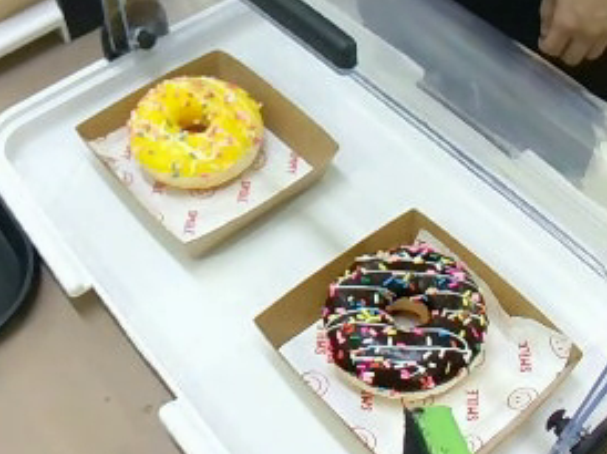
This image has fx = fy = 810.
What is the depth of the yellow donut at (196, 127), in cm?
57.2
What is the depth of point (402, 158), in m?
0.563
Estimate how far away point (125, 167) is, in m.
0.594
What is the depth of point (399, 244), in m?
0.508
